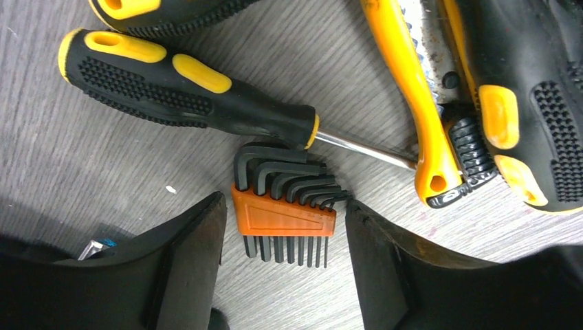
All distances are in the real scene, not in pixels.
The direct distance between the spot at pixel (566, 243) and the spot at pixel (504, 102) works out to 15.0 centimetres.
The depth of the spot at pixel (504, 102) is 7.4 centimetres.
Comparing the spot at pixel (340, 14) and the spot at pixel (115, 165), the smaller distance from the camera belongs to the spot at pixel (340, 14).
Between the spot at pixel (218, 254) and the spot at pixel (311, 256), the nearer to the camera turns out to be the spot at pixel (218, 254).
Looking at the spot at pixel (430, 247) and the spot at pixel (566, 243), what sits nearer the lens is the spot at pixel (430, 247).
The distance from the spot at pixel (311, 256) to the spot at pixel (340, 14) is 12.1 centimetres.
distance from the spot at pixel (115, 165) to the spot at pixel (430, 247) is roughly 13.9 centimetres
